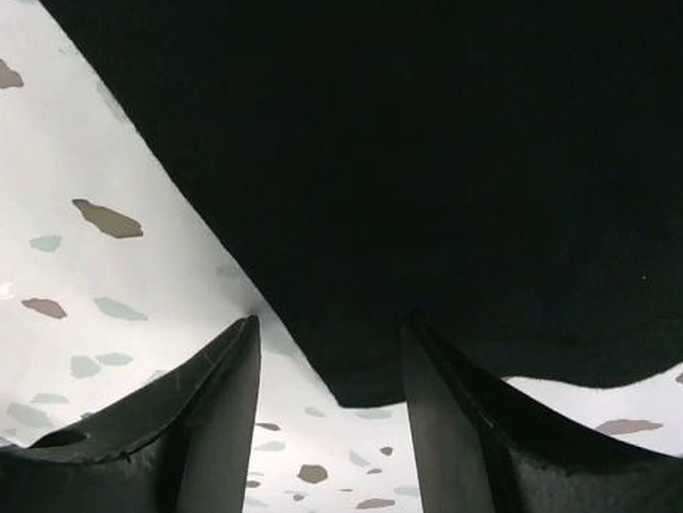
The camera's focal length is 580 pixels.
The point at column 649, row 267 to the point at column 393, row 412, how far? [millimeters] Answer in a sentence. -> I get 94 mm.
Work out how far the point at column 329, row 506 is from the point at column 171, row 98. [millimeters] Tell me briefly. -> 221 mm or so.
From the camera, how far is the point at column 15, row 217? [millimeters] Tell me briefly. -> Somewhere near 126 mm.
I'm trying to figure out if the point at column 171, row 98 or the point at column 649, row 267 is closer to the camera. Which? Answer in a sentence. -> It's the point at column 171, row 98.
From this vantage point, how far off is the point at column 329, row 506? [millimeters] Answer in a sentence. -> That's 266 mm.
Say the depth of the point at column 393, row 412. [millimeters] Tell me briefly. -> Around 189 mm.
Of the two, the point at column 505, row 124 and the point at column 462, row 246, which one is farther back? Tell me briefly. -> the point at column 462, row 246
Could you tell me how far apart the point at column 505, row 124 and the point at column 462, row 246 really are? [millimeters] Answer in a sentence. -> That's roughly 32 mm.
